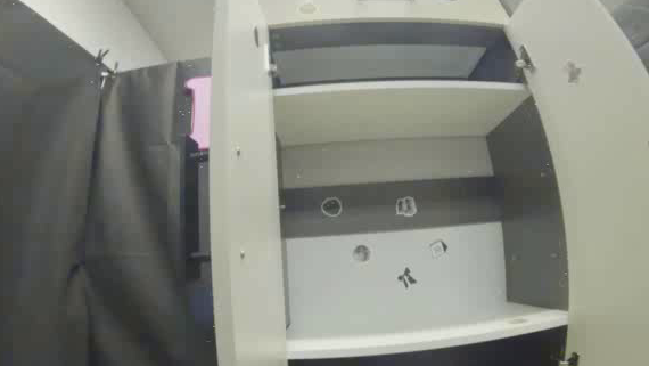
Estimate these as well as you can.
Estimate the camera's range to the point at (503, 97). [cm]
62.3 centimeters
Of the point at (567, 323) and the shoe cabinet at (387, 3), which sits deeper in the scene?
the shoe cabinet at (387, 3)
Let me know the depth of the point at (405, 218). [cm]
76.9 centimeters
